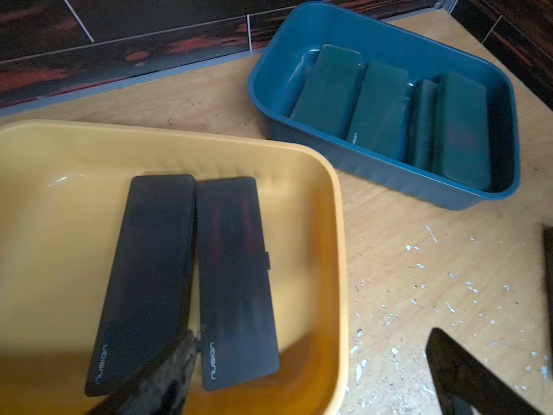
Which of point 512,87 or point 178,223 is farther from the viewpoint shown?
point 512,87

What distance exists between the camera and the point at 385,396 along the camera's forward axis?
223mm

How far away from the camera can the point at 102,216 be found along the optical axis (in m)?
0.289

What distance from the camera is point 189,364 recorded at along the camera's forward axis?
9.6cm

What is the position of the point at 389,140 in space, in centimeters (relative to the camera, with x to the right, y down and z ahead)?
(15.9, -8.8, 31.0)

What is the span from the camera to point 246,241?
257 millimetres

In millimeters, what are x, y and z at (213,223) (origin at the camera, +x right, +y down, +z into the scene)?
(-66, 17, 262)

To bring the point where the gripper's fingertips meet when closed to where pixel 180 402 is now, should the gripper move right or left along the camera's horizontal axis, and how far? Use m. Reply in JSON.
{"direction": "left", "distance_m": 0.047}

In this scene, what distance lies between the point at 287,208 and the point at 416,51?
313 mm

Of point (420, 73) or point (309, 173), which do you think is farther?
point (420, 73)

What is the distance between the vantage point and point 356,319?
0.251 m

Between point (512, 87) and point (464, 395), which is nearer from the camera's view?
point (464, 395)

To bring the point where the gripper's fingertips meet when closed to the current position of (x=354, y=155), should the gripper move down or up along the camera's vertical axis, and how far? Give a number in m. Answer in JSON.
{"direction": "up", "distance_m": 0.108}

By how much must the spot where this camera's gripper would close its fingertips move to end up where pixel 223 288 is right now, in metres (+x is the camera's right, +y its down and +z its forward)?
(-0.064, 0.025, 0.146)

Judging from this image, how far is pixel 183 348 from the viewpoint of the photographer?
0.092 metres

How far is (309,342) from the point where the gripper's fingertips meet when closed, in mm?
169

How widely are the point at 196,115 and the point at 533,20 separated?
0.664m

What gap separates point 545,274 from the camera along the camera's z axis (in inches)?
10.60

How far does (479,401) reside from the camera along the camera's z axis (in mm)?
58

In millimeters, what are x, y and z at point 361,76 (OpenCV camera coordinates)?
(141, -202, 371)

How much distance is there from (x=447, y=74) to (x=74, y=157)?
511 mm

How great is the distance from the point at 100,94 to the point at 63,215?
0.596 feet

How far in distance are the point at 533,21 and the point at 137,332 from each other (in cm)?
79.8

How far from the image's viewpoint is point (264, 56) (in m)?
0.308

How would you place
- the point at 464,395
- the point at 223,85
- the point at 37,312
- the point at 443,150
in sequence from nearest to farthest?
1. the point at 464,395
2. the point at 37,312
3. the point at 443,150
4. the point at 223,85

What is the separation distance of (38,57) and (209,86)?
19.7 cm

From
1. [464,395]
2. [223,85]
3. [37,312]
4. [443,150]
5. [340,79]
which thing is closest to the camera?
[464,395]
